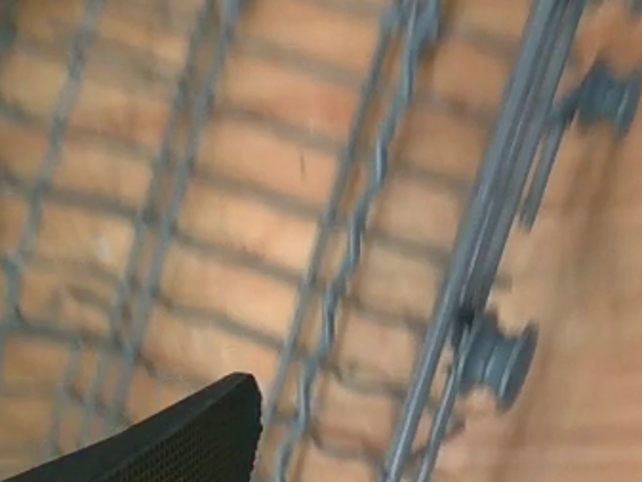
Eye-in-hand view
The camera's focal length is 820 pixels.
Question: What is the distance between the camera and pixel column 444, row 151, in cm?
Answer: ~33.3 cm.

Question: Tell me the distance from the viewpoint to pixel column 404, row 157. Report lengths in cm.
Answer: ~34.0 cm.

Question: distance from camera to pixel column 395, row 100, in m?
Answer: ~0.343 m.

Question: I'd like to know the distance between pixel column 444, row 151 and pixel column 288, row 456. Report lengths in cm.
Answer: ~14.5 cm.

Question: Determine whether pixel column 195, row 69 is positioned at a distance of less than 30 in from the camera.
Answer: Yes.

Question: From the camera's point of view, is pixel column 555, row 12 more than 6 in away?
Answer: Yes.

